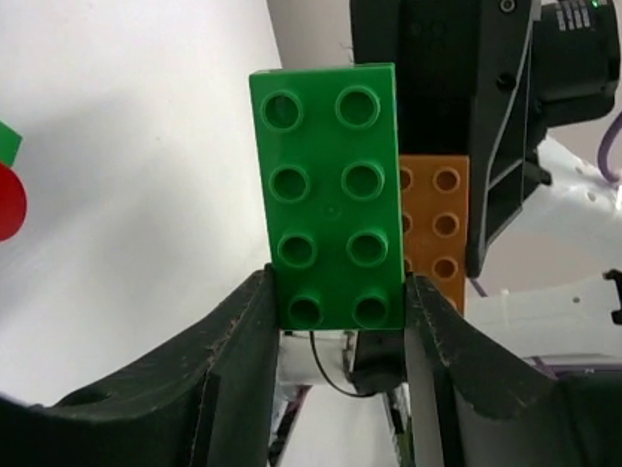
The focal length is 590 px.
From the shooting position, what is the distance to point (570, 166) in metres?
0.40

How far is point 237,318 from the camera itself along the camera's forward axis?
0.11 metres

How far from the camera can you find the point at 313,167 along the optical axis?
5.17 inches

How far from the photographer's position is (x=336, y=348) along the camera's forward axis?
24.15 inches

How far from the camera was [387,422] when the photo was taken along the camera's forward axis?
3.568 ft

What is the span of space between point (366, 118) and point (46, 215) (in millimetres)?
287

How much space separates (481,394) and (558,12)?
0.30 meters

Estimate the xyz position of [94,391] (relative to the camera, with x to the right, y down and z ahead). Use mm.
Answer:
(-28, 21, 80)

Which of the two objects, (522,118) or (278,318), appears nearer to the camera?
(278,318)

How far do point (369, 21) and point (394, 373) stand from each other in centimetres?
39.9

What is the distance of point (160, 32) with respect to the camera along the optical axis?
486 millimetres

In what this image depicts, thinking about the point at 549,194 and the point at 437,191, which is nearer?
the point at 437,191

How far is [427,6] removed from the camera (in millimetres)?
251

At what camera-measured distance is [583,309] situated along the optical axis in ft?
1.63

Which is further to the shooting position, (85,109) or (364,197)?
(85,109)

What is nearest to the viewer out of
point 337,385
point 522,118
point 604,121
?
point 522,118

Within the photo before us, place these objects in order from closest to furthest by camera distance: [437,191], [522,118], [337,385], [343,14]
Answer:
1. [437,191]
2. [522,118]
3. [337,385]
4. [343,14]

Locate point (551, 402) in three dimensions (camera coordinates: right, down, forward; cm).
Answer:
(1.7, 1.2, 3.9)

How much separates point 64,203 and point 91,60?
10.4 cm

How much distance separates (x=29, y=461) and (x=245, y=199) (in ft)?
1.87

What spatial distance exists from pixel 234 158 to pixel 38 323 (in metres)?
0.29

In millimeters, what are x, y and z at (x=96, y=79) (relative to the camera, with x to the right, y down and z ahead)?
(-145, -105, 408)

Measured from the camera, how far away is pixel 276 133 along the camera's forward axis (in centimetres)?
12.9
